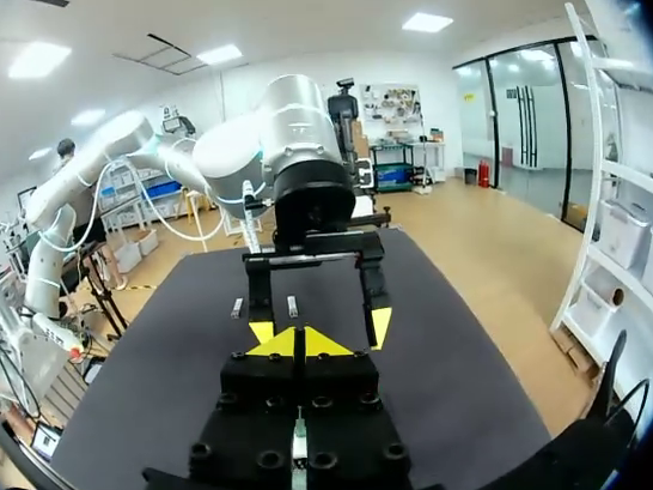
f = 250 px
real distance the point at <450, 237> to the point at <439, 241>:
14.5 centimeters
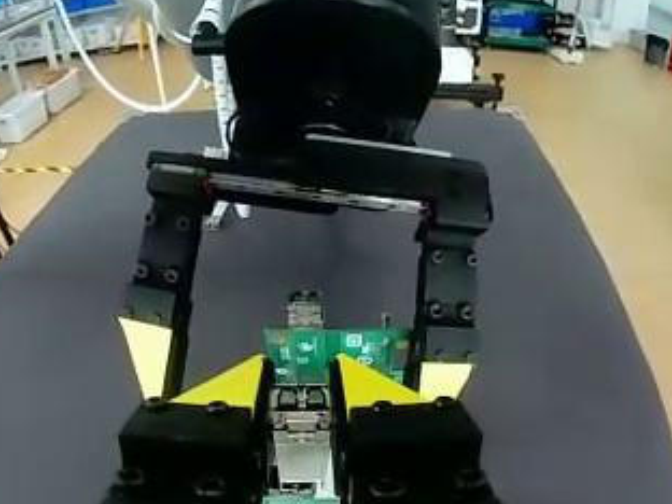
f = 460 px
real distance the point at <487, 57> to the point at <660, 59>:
186.1 centimeters
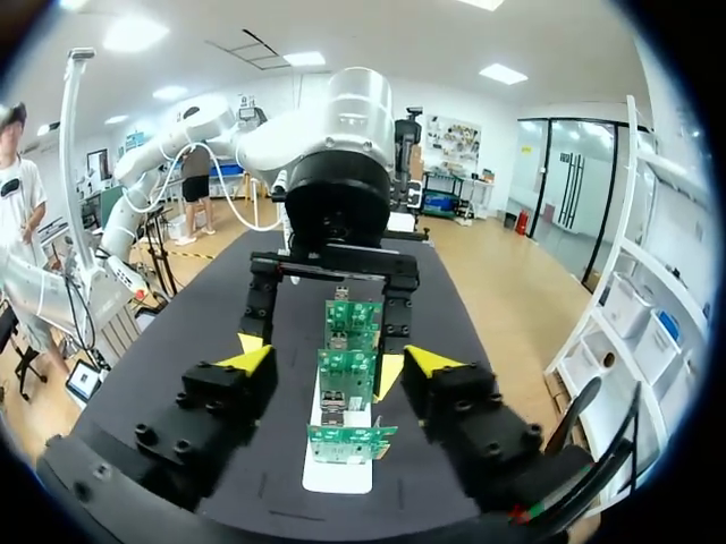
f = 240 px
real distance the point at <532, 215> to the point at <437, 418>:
473.0 centimeters
